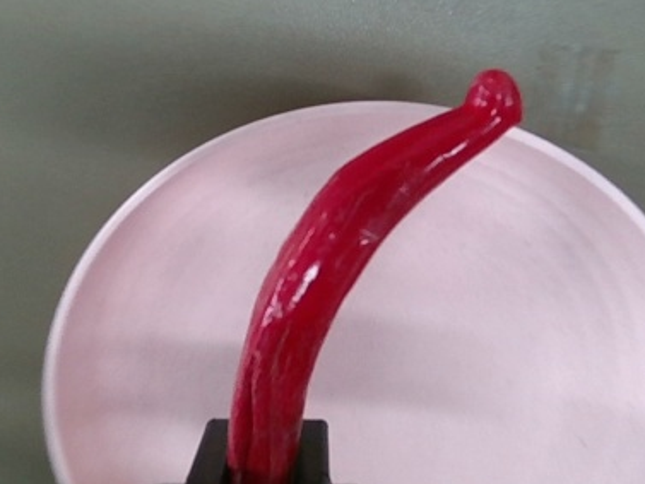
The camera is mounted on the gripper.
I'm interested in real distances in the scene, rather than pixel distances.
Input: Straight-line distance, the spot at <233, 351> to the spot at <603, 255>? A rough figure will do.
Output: about 0.12 m
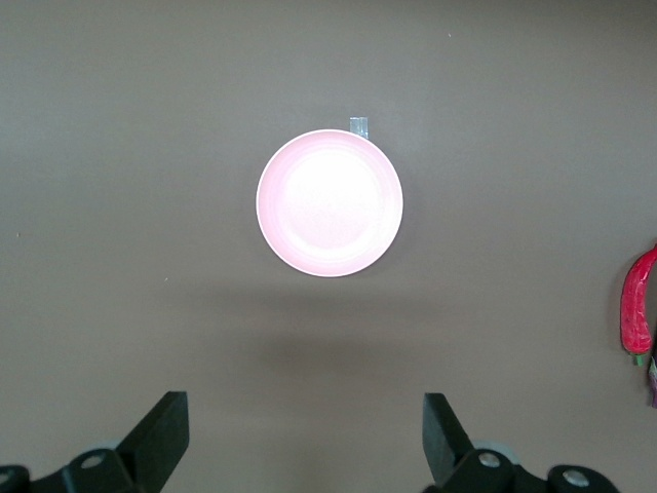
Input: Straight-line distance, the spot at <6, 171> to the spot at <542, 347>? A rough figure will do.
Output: about 0.82 m
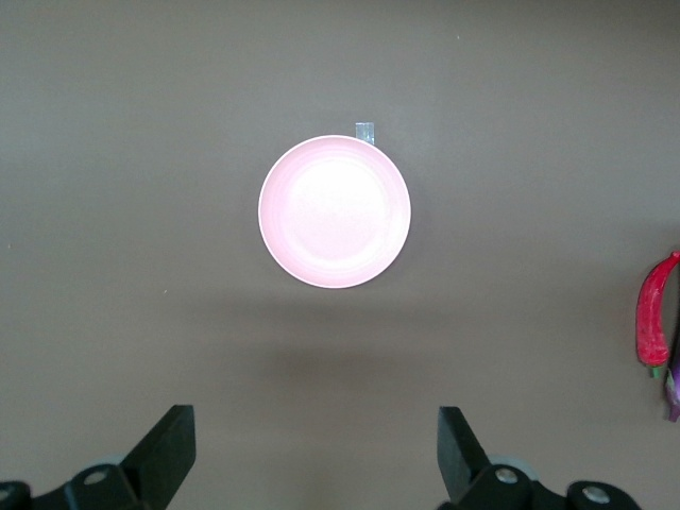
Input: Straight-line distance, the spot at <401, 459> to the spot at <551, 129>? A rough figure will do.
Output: about 0.51 m
